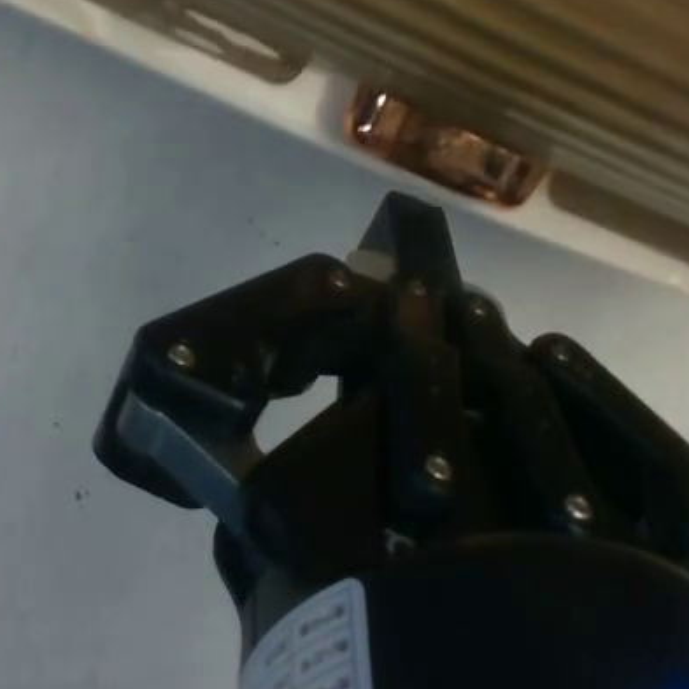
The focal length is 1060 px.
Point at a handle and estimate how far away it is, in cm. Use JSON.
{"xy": [444, 146], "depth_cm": 23.5}
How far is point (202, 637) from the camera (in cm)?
44.8
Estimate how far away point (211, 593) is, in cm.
44.1
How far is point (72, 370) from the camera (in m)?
0.391
